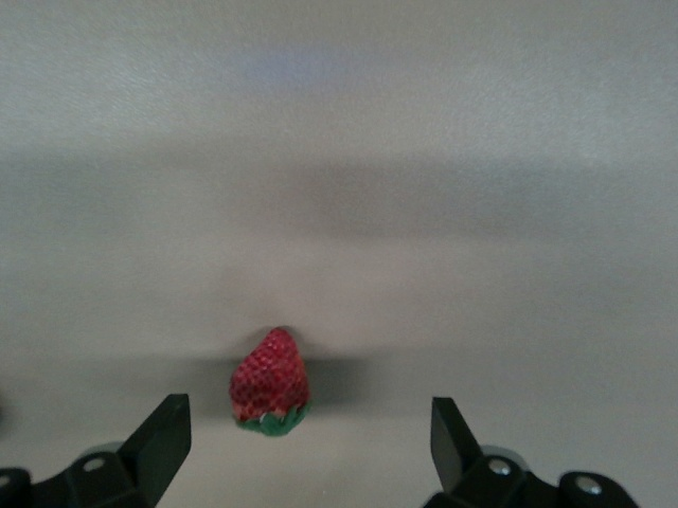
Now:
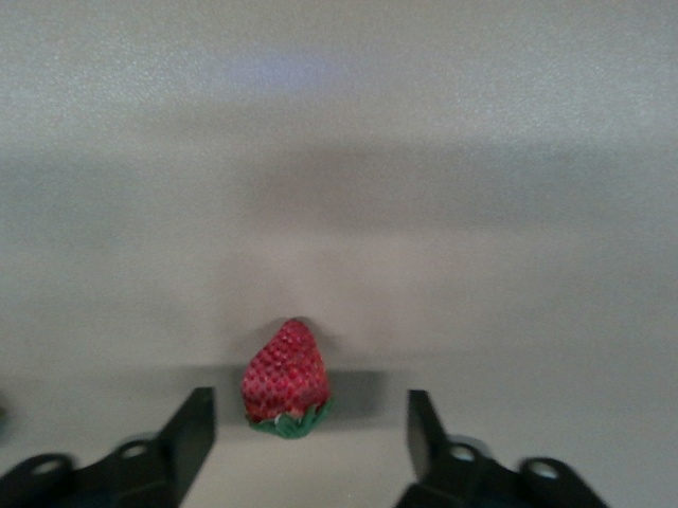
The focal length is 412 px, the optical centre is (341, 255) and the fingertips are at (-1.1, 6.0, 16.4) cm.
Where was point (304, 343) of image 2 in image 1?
[288, 350]
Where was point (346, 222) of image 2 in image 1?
[338, 232]
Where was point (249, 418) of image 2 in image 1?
[236, 417]
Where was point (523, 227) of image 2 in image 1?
[510, 237]
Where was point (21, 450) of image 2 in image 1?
[13, 449]
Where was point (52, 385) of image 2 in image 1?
[49, 385]
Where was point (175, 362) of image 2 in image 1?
[166, 357]
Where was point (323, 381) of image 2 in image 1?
[304, 384]
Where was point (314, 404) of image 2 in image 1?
[295, 405]
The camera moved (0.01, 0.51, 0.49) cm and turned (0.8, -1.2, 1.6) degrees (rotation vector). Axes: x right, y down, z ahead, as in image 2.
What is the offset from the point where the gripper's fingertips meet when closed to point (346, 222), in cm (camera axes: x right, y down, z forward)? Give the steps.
Match in image 1: (338, 232)
Lens distortion: small
With the camera's turn undone = (338, 232) rotated by (-0.8, 1.2, -1.6) degrees = (346, 238)
Shift in y = 238 - 222 = 16 px
Pixels from centre = 238 - 255 = -17 px
Depth = (focal length * move down - pixels from centre * move ahead) / shift = (412 * 0.51 - (-17) * 0.49) / 16 = (210.12 - (-8.33)) / 16 = 218.45 / 16 = 13.7 cm
Right of the camera = (x - centre x) * depth / focal length = (346 - 341) * 13.7 / 412 = 0.2 cm
Down from the camera = (y - centre y) * depth / focal length = (222 - 255) * 13.7 / 412 = -1.1 cm
Offset = (right, down, depth) - fingertips = (0.2, -1.1, 13.7) - (-1.1, 6.0, 16.4) = (1.3, -7.1, -2.7) cm
Between the fingers? no
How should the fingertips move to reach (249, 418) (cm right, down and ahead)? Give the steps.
Match in image 1: (236, 417)
Lens distortion: small
With the camera's turn undone = (236, 417) rotated by (-0.8, 1.2, -1.6) degrees = (249, 426)
Shift in y = 426 - 418 = 8 px, too small to triangulate
Depth by eye ≈ 14.4 cm
Right of the camera = (x - centre x) * depth / focal length = (249 - 341) * 14.4 / 412 = -3.2 cm
Down from the camera = (y - centre y) * depth / focal length = (418 - 255) * 14.4 / 412 = 5.7 cm
Offset = (right, down, depth) - fingertips = (-3.2, 5.7, 14.4) - (-1.1, 6.0, 16.4) = (-2.1, -0.3, -2.0) cm
Between the fingers? maybe
